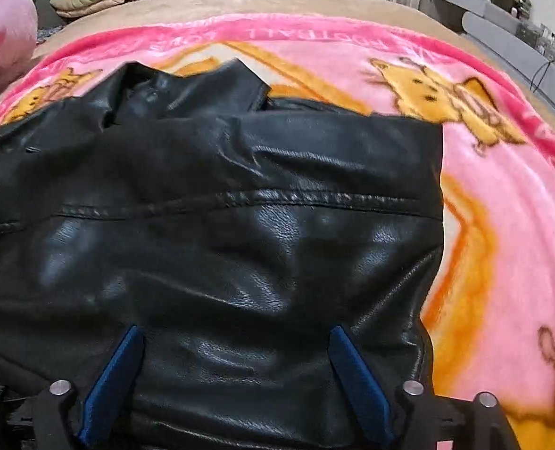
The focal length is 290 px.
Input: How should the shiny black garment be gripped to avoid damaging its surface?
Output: Gently, without scratching or tearing it
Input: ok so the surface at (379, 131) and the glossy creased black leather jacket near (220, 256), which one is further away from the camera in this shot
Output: The surface at (379, 131)
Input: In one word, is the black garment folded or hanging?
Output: Folded
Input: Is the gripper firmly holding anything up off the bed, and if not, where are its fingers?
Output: No, they're at the black garment
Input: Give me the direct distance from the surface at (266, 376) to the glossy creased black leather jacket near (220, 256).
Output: Approx. 5.4 cm
